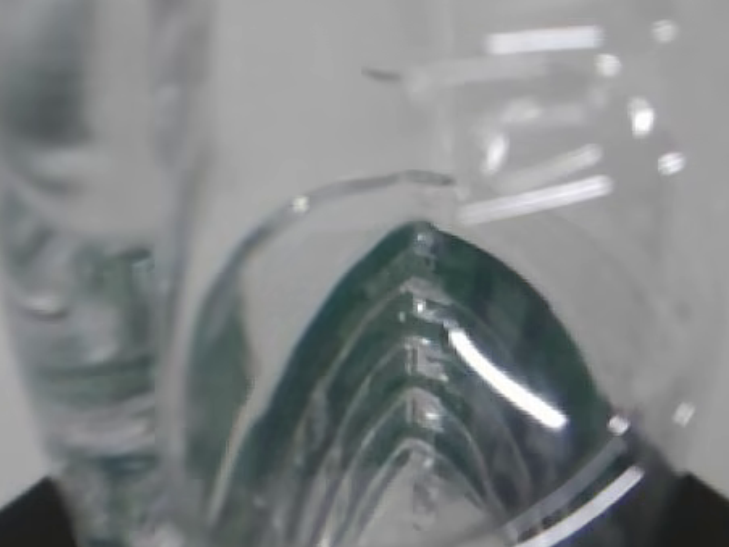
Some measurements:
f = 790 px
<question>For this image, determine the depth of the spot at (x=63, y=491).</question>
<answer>about 8.5 cm</answer>
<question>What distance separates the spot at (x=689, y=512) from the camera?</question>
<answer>about 7.9 cm</answer>
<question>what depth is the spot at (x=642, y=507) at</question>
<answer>about 8.0 cm</answer>
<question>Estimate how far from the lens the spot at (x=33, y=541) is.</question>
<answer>about 7.3 cm</answer>
